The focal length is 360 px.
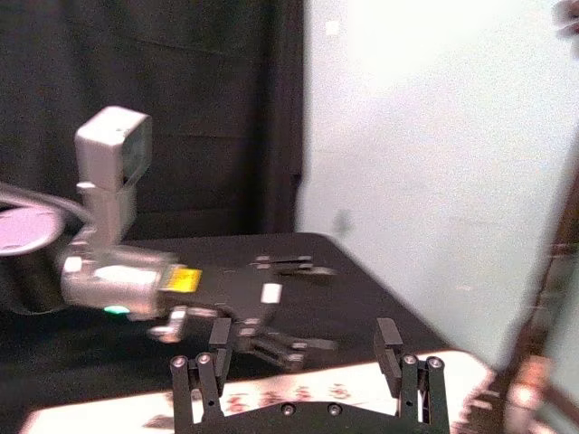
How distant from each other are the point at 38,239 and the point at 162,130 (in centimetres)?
61.4

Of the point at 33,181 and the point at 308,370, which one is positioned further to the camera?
the point at 33,181

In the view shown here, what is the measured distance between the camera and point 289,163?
3.187 feet

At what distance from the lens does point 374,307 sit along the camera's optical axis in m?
0.553

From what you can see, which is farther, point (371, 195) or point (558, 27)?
point (371, 195)

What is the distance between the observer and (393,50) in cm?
60.3

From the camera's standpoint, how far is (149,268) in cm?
30.5

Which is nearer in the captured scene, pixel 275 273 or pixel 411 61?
pixel 275 273

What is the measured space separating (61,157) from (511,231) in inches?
33.53

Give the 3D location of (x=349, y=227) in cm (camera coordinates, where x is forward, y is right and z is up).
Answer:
(77.1, 13.5, -2.2)

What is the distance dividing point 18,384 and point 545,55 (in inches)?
25.32

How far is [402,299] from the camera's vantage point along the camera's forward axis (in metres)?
0.581

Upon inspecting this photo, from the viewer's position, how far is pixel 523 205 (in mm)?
389

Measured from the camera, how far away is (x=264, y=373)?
1.324 ft

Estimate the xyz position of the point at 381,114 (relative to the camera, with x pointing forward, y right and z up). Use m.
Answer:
(0.647, 0.171, 0.187)

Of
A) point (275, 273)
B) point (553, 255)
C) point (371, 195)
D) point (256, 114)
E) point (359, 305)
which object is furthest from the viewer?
point (256, 114)

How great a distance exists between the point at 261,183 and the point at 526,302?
2.405 ft

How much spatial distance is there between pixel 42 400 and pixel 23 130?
0.609 metres

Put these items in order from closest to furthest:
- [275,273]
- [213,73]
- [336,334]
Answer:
[275,273], [336,334], [213,73]

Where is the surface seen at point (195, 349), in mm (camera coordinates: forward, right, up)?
(433, -112, -162)

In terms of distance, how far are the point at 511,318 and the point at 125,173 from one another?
1.392ft

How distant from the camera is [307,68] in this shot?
94.9 centimetres

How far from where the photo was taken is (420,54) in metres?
0.541
